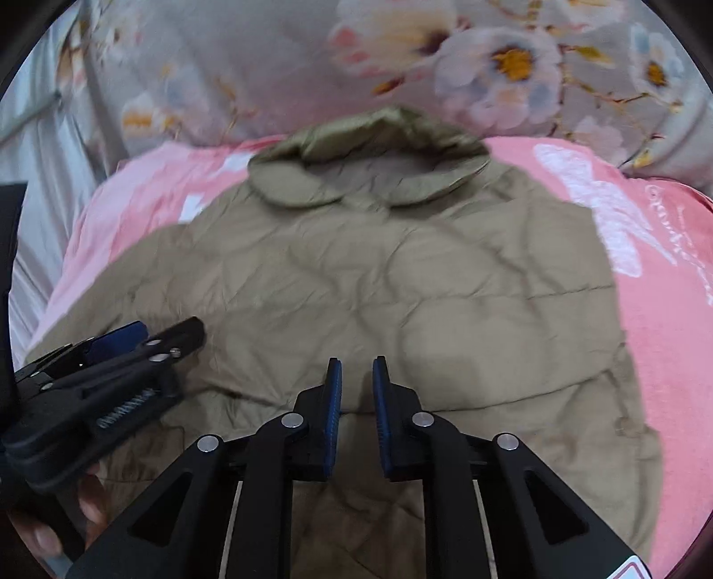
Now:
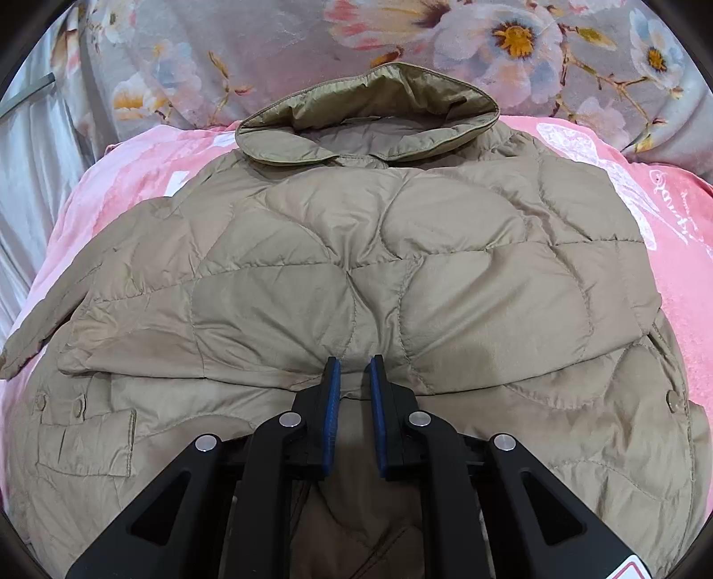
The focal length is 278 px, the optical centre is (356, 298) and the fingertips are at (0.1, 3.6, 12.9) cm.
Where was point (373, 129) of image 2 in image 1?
[376, 165]
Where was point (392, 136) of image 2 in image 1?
[393, 175]
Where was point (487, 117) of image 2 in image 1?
[480, 159]
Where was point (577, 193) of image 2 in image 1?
[556, 245]
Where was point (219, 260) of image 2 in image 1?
[245, 297]
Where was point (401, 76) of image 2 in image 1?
[400, 118]
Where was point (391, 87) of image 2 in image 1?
[390, 129]
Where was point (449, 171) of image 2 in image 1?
[444, 224]
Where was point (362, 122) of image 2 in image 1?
[366, 156]
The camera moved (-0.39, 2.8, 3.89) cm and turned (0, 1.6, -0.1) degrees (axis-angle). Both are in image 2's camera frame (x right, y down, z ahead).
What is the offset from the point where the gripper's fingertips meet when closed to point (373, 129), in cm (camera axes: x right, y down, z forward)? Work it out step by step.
Match in image 1: (376, 165)
Lens distortion: too large to triangulate
Estimated depth ≈ 25.4 cm
Right of the camera ≈ 1.8 cm
Down from the camera ≈ -17.8 cm
Offset = (right, down, depth) − fingertips = (1.8, -17.8, 25.4) − (0.1, 3.6, 12.9) = (1.7, -21.4, 12.5) cm
Between the fingers? no
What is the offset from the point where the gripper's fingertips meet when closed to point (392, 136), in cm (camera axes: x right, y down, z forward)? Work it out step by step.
Match in image 1: (393, 175)
Lens distortion: too large to triangulate
Estimated depth ≈ 24.0 cm
Right of the camera ≈ 3.6 cm
Down from the camera ≈ -16.0 cm
Offset = (right, down, depth) − fingertips = (3.6, -16.0, 24.0) − (0.1, 3.6, 12.9) = (3.5, -19.6, 11.1) cm
Between the fingers? no
